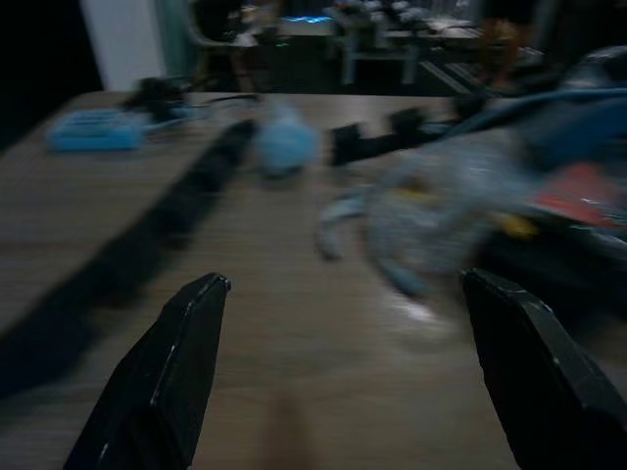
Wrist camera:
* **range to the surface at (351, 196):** 320 mm.
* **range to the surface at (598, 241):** 207 mm.
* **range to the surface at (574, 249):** 208 mm.
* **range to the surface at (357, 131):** 357 mm.
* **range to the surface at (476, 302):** 99 mm.
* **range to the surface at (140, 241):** 244 mm.
